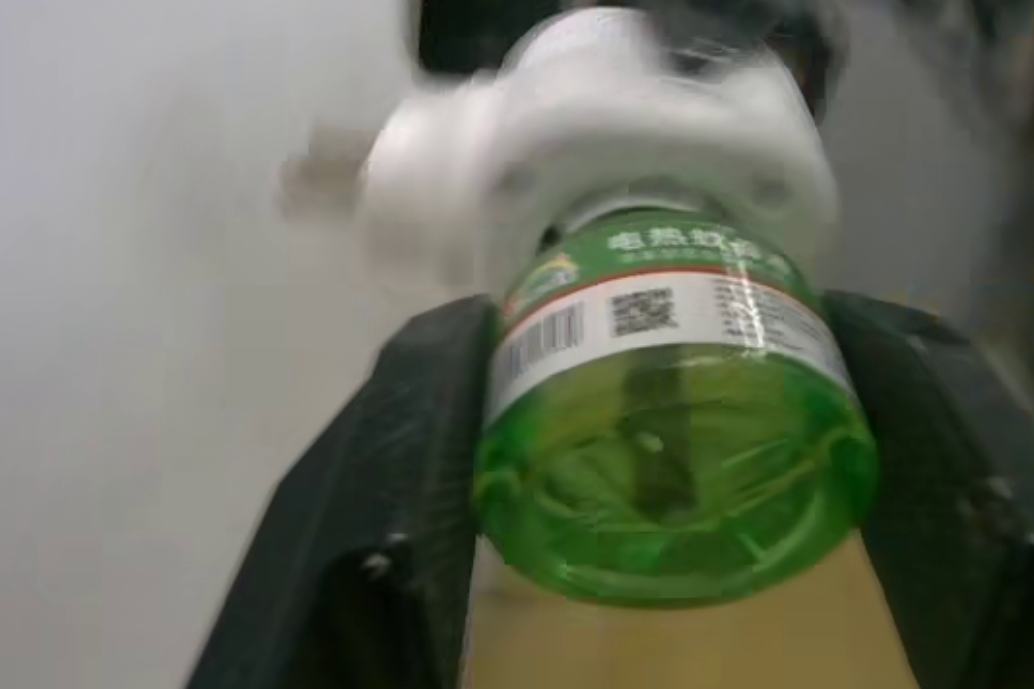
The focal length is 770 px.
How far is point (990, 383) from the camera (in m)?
0.07
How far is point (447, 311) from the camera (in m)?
0.09
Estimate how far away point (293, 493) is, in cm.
6.4
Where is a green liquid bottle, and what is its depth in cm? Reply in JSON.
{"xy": [678, 457], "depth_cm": 7.4}
